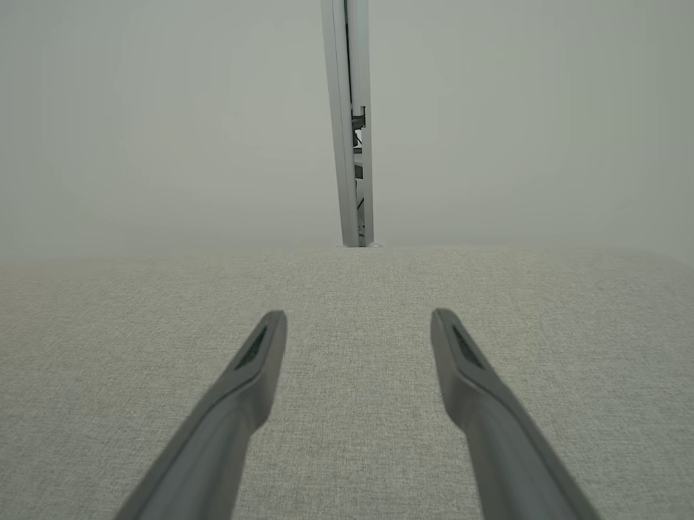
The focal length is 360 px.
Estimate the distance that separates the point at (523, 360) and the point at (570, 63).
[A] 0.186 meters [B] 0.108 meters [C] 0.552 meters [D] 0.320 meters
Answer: C
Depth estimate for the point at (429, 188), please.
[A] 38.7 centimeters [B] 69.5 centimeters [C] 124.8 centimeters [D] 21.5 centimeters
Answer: B
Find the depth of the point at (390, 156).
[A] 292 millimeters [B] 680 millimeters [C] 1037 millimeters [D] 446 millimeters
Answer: B
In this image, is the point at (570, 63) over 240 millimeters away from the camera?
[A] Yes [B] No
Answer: A
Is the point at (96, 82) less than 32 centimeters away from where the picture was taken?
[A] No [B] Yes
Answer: A
